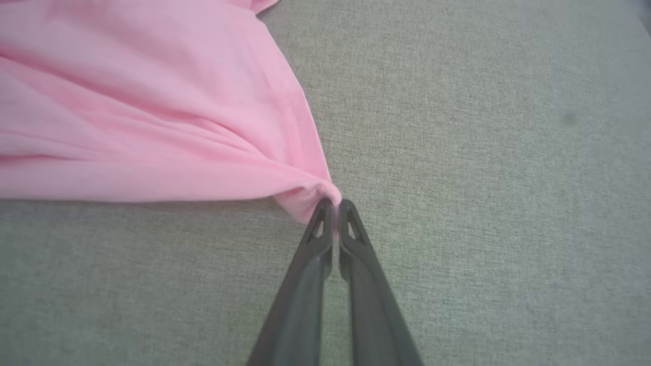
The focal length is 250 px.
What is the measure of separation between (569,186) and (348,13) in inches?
7.12

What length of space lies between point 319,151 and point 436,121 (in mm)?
75

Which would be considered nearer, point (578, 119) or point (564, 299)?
point (564, 299)

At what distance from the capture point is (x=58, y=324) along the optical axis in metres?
0.119

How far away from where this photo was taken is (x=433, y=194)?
0.452 ft

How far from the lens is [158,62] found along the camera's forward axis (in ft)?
0.428

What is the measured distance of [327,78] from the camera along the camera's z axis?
16.1 centimetres

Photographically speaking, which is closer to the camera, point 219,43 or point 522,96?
point 219,43

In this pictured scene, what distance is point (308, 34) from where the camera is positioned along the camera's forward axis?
6.86 inches

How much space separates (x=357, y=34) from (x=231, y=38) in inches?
3.40

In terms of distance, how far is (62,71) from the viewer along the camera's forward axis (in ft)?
0.425

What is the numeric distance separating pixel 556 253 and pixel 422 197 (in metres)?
0.075

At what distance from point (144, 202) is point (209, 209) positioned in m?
0.036

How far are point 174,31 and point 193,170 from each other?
75mm

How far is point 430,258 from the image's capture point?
0.420ft

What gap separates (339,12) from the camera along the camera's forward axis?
18.3cm

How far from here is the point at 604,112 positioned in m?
0.161

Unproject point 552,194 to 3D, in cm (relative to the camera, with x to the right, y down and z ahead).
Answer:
(12.7, 0.8, 13.9)

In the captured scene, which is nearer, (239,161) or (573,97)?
(239,161)

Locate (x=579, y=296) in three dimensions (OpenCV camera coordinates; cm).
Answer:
(12.8, 5.8, 12.2)

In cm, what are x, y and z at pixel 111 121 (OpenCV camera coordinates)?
(-11.0, -3.1, 12.6)
